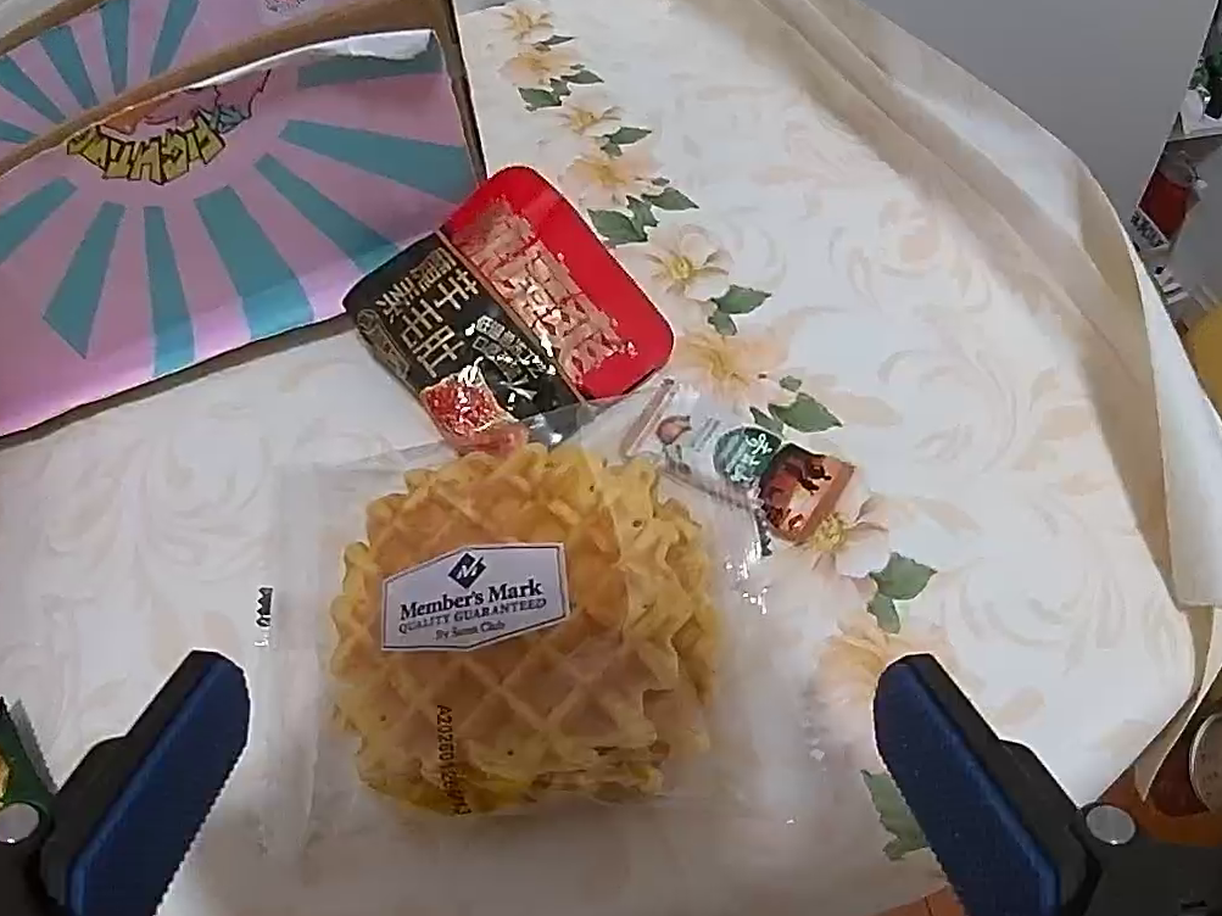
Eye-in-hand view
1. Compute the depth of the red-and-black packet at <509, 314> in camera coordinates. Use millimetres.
200 mm.
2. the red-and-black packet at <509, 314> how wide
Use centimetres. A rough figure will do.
7 cm.
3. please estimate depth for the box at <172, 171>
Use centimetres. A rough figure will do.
18 cm.
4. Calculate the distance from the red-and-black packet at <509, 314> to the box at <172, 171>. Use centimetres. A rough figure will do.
10 cm.
